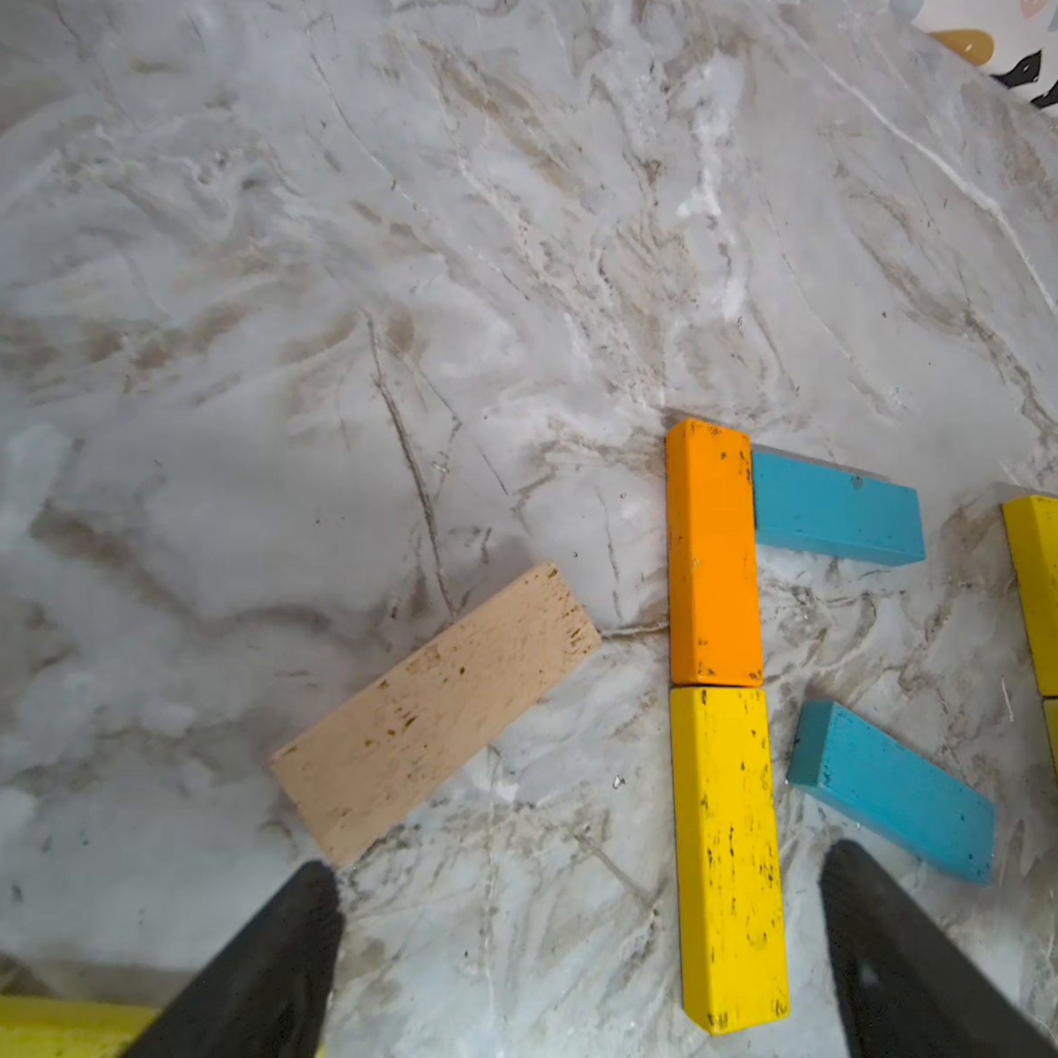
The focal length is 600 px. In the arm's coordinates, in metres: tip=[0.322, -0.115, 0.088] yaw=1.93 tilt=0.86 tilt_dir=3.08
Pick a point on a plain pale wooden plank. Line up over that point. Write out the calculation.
Plain pale wooden plank: at (437, 715)
Going straight down, the gripper lands at: (439, 826)
Gap right in the picture ≈ -0.006 m
Gap up in the picture ≈ 0.028 m
Picture right, in the arm's axes = (cos(yaw), sin(yaw)) = (cos(1.93), sin(1.93)) = (-0.352, 0.936)
Picture up, in the arm's axes = (-sin(yaw), cos(yaw)) = (-0.936, -0.352)
Move = gap right × picture right + gap up × picture up = -0.006 × (-0.352, 0.936) + 0.028 × (-0.936, -0.352) = (-0.024, -0.015) m
Target = tip + move = (0.322, -0.115) + (-0.024, -0.015) = (0.298, -0.130) m
Distance to move = √((-0.024)² + (-0.015)²) = 0.028 m
Already lined up (within 0.02 m)? 0.028 ≥ 0.02, so no
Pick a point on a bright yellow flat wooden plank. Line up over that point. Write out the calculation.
Bright yellow flat wooden plank: at (728, 856)
Going straight down, the gripper lands at: (439, 826)
Gap right in the picture ≈ 0.085 m
Gap up in the picture ≈ -0.010 m
Picture right, in the arm's axes = (cos(yaw), sin(yaw)) = (cos(1.93), sin(1.93)) = (-0.352, 0.936)
Picture up, in the arm's axes = (-sin(yaw), cos(yaw)) = (-0.936, -0.352)
Move = gap right × picture right + gap up × picture up = 0.085 × (-0.352, 0.936) + (-0.010) × (-0.936, -0.352) = (-0.021, 0.083) m
Target = tip + move = (0.322, -0.115) + (-0.021, 0.083) = (0.301, -0.032) m
Distance to move = √((-0.021)² + 0.083²) = 0.086 m
Already lined up (within 0.02 m)? 0.086 ≥ 0.02, so no
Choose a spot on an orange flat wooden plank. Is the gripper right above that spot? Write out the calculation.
Orange flat wooden plank: at (712, 549)
Going straight down, the gripper lands at: (439, 826)
Gap right in the picture ≈ 0.086 m
Gap up in the picture ≈ 0.080 m
Picture right, in the arm's axes = (cos(yaw), sin(yaw)) = (cos(1.93), sin(1.93)) = (-0.352, 0.936)
Picture up, in the arm's axes = (-sin(yaw), cos(yaw)) = (-0.936, -0.352)
Move = gap right × picture right + gap up × picture up = 0.086 × (-0.352, 0.936) + 0.080 × (-0.936, -0.352) = (-0.105, 0.052) m
Target = tip + move = (0.322, -0.115) + (-0.105, 0.052) = (0.217, -0.063) m
Distance to move = √((-0.105)² + 0.052²) = 0.117 m
Lined up (within 0.02 m)? 0.117 ≥ 0.02, so no
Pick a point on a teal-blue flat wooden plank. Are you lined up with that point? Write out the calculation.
Teal-blue flat wooden plank: at (836, 508)
Going straight down, the gripper lands at: (439, 826)
Gap right in the picture ≈ 0.146 m
Gap up in the picture ≈ 0.102 m
Picture right, in the arm's axes = (cos(yaw), sin(yaw)) = (cos(1.93), sin(1.93)) = (-0.352, 0.936)
Picture up, in the arm's axes = (-sin(yaw), cos(yaw)) = (-0.936, -0.352)
Move = gap right × picture right + gap up × picture up = 0.146 × (-0.352, 0.936) + 0.102 × (-0.936, -0.352) = (-0.147, 0.101) m
Target = tip + move = (0.322, -0.115) + (-0.147, 0.101) = (0.175, -0.014) m
Distance to move = √((-0.147)² + 0.101²) = 0.178 m
Lined up (within 0.02 m)? 0.178 ≥ 0.02, so no
